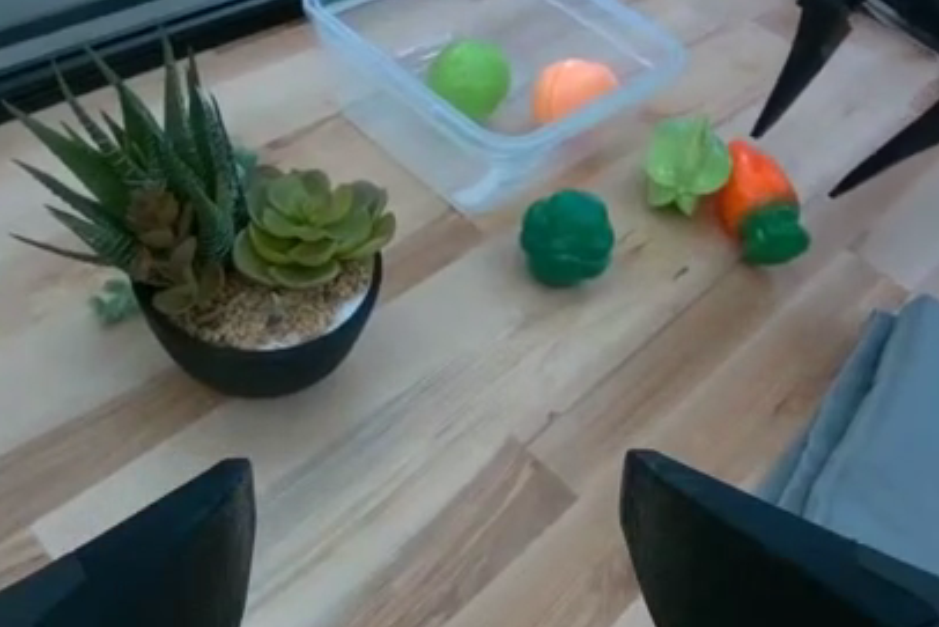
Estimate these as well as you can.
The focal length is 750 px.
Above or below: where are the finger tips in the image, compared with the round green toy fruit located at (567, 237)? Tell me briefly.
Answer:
The finger tips appear below the round green toy fruit located at (567, 237) in the image.
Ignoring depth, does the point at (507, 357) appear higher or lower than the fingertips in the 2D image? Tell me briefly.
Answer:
In the 2D image, the point at (507, 357) appears higher than the fingertips.
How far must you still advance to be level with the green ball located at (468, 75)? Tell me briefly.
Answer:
The green ball located at (468, 75) is 369 millimetres ahead.
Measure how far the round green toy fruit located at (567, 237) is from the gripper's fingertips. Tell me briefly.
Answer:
The fingertips are 286 millimetres from the round green toy fruit located at (567, 237).
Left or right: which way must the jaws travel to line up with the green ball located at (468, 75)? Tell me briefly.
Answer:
Right for the green ball located at (468, 75).
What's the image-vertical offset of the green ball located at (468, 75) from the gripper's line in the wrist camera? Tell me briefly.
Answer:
61 millimetres up in the wrist view.
